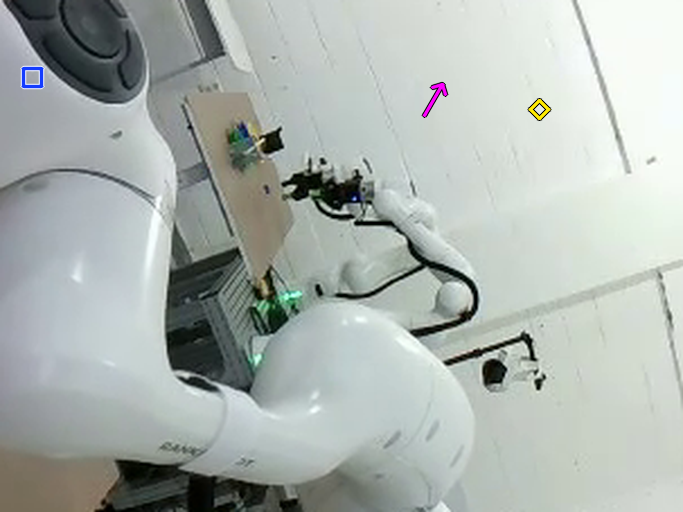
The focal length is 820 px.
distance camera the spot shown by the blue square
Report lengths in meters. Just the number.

0.29

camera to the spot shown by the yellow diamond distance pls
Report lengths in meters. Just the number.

3.96

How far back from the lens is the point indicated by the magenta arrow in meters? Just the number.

3.95

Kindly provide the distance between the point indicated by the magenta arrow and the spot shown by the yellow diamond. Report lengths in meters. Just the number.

0.49

